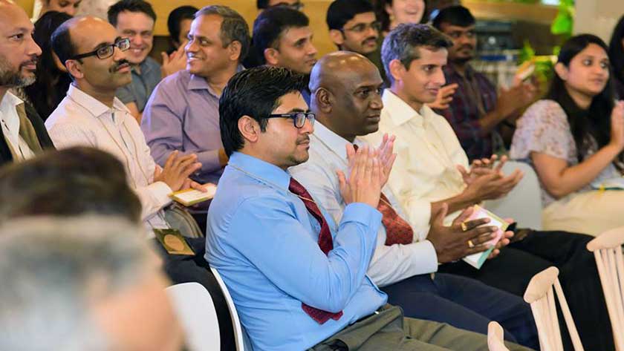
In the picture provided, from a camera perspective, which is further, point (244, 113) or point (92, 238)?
point (244, 113)

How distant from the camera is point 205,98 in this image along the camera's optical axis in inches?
238

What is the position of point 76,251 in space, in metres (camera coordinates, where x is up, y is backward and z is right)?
(-0.06, -1.24, -0.20)

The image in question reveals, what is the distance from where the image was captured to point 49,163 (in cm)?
150

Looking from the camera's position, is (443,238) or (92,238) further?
(443,238)

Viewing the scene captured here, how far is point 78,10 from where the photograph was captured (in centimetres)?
702

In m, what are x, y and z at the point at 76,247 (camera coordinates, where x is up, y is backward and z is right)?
(-0.06, -1.24, -0.20)

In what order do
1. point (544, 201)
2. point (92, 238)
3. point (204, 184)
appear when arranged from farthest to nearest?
1. point (544, 201)
2. point (204, 184)
3. point (92, 238)

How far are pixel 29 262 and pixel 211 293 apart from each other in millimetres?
2826

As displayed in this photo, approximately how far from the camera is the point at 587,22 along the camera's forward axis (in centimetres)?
1113

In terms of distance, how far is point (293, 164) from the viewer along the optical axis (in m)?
3.95

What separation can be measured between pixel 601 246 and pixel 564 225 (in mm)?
2640

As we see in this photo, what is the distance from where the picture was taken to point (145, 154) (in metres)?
5.24

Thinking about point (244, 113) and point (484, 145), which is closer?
point (244, 113)

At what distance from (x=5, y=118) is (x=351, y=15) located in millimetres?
3639

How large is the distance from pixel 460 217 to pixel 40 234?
155 inches

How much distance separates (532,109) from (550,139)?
221 millimetres

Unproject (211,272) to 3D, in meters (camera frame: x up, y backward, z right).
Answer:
(-0.28, -4.21, -0.29)

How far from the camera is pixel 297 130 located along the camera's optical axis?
155 inches

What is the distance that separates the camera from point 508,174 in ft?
21.6

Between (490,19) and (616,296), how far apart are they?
25.1ft

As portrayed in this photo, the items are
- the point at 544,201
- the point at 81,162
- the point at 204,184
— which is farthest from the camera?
the point at 544,201

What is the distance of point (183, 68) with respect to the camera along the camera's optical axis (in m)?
6.86
